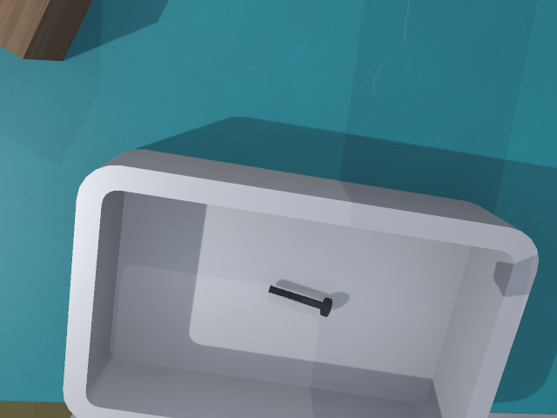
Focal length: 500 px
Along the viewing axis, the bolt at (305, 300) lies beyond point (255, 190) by 0.037 m.
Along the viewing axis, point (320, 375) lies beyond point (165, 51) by 0.033 m.
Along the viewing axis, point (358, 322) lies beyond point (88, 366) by 0.032 m.
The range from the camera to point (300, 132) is 0.181 m.
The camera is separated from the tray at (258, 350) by 0.201 m.
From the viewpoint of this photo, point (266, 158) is 0.183 m away.
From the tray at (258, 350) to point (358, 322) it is 0.041 m.
